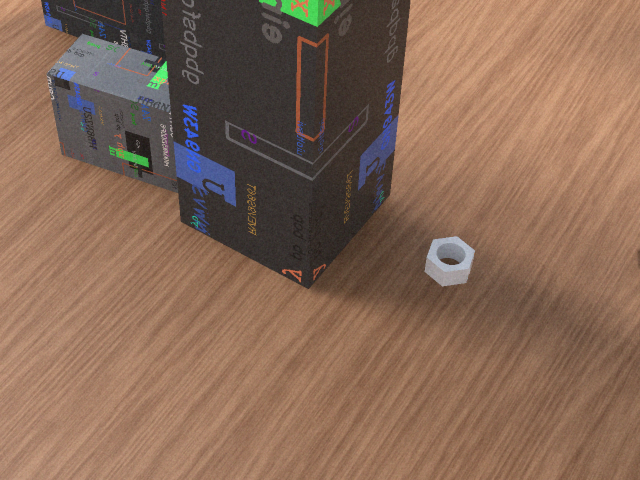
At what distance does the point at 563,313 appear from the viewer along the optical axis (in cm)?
51.1

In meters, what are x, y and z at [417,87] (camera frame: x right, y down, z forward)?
(0.050, -0.079, 0.607)

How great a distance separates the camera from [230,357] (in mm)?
490

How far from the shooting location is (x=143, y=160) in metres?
0.544

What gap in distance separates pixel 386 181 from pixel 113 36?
0.173 meters

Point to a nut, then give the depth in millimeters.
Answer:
(453, 252), 526 millimeters

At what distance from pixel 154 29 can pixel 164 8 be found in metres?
0.147

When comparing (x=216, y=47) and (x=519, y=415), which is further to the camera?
(x=519, y=415)

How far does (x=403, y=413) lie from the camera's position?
0.474 metres

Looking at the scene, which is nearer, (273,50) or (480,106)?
(273,50)

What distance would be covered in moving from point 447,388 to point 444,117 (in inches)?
6.49

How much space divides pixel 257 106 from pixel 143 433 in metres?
0.137

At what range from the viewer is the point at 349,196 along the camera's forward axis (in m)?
0.508

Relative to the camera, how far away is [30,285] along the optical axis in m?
0.512

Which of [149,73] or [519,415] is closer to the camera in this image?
[519,415]

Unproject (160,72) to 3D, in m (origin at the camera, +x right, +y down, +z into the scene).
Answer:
(-0.072, -0.076, 0.529)

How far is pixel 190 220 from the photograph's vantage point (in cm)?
53.3

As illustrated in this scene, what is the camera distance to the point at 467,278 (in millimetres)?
519
